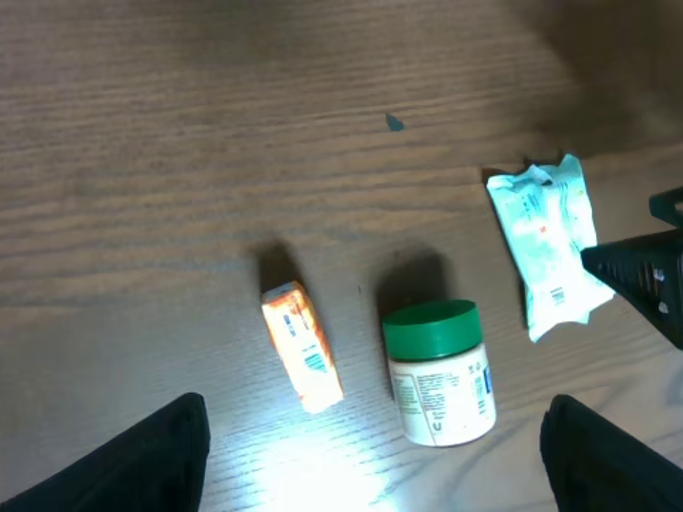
In the pointing direction, the distance still to close between the jaws and the jar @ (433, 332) is 6.6 in.
The arm's lateral step to align the jaws with the orange box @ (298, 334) is 1.7 in to the left.
Lining my fingers up with the jar takes a sideways move of 1.5 in to the right.
